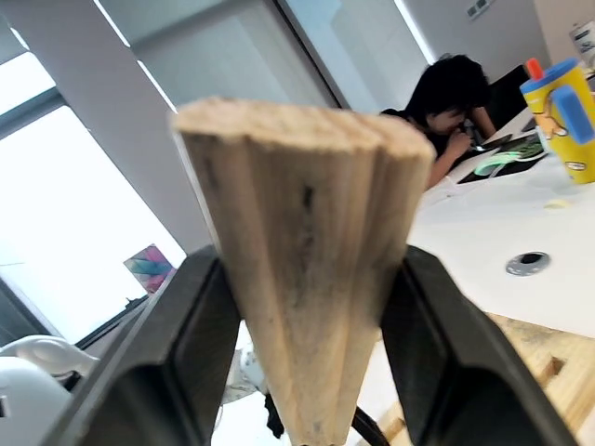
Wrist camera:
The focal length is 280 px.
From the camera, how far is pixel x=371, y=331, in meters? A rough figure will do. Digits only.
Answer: 0.08
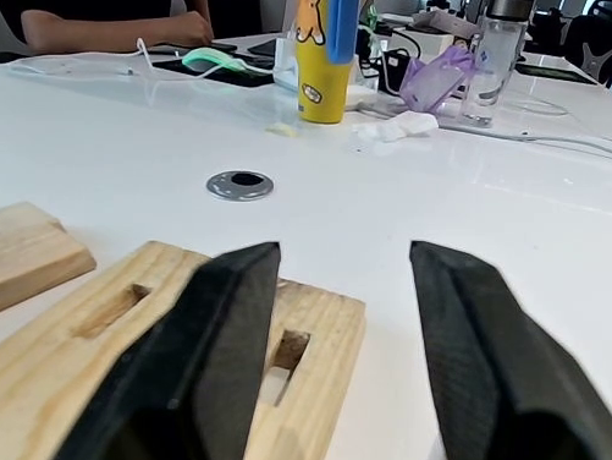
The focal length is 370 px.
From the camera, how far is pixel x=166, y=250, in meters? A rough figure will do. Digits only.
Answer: 0.22
